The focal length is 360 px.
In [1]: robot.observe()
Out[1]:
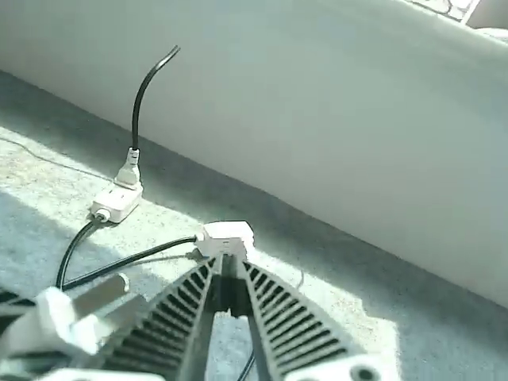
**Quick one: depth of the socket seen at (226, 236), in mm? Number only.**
326

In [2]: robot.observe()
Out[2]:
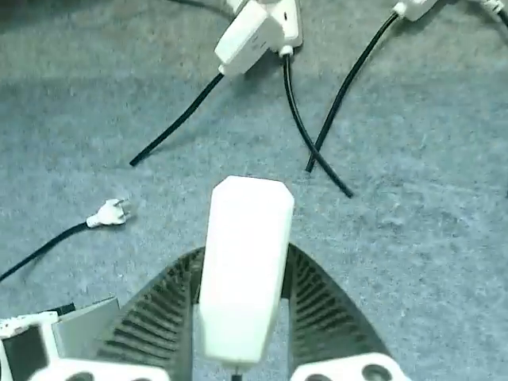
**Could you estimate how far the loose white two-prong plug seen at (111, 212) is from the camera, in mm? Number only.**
326

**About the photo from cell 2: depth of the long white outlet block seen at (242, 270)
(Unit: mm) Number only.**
109

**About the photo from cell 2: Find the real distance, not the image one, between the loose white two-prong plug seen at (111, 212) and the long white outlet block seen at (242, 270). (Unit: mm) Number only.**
254

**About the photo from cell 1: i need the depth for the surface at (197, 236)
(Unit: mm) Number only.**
322

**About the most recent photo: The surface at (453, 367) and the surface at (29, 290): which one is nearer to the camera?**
surface at (453, 367)

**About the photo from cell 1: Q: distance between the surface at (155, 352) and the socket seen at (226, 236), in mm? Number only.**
248

